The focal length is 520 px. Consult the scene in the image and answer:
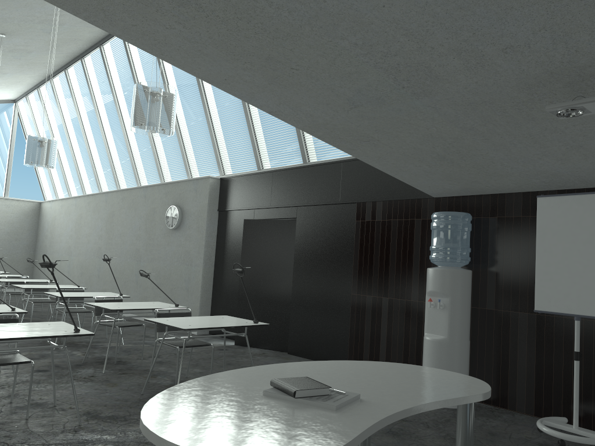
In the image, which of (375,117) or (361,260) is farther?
(361,260)

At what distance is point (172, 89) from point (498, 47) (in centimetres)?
263

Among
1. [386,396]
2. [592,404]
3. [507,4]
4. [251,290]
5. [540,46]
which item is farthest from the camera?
[251,290]

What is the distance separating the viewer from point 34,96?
530 inches

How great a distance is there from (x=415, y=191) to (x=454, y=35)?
3.17 metres

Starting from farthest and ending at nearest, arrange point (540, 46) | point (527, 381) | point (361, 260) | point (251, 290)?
point (251, 290) > point (361, 260) > point (527, 381) > point (540, 46)

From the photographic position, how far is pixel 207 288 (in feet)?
27.0

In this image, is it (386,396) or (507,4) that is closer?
(386,396)

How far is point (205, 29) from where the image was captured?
9.49 ft

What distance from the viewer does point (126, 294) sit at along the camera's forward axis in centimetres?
1003

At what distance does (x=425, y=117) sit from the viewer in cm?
351

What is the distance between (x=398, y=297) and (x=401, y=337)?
0.43 meters

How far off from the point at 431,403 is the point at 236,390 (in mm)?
738

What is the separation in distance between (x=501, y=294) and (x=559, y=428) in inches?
48.9

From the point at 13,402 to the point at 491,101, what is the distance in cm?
421

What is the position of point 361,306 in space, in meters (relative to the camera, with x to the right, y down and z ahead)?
(0.75, 0.98, 6.01)

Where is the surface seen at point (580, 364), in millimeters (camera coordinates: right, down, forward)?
(2345, 1179, 4275)

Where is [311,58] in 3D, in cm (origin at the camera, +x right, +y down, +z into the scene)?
(8, -96, 300)

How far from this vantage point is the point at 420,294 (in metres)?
5.44

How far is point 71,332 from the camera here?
365 centimetres

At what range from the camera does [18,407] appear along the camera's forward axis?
13.1ft

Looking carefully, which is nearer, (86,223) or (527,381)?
(527,381)

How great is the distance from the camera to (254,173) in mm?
7773
